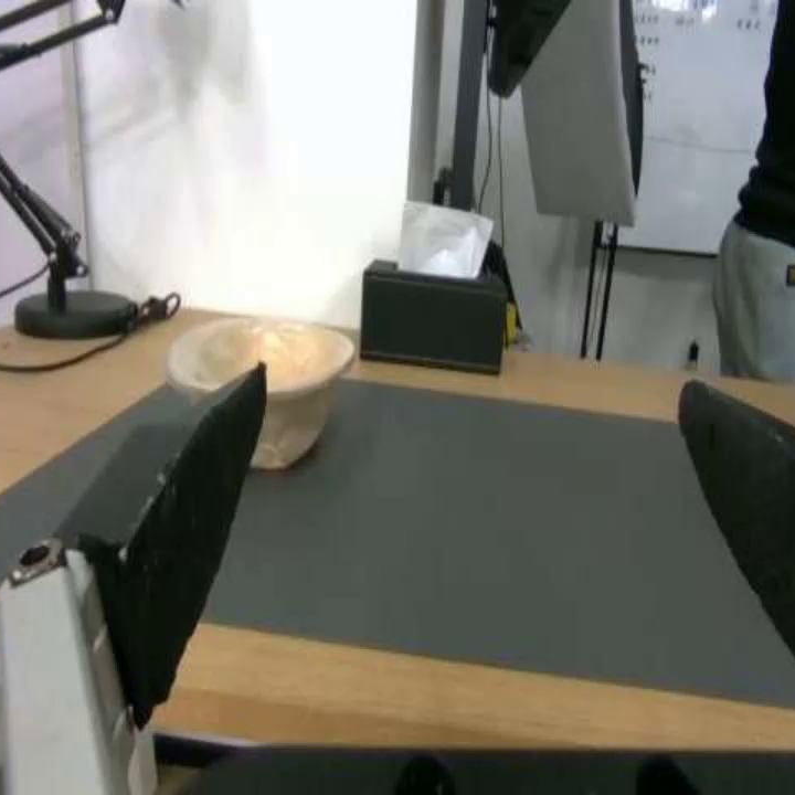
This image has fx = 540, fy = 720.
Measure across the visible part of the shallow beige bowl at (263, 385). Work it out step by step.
Real size ≈ 13.4 cm
Opposite edges: (171, 346), (326, 413)
Size in the image = √((326 - 171)² + (413 - 346)²) = 169 px
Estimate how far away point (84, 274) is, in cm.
74.1
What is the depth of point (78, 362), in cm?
62.4
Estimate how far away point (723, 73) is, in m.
2.413
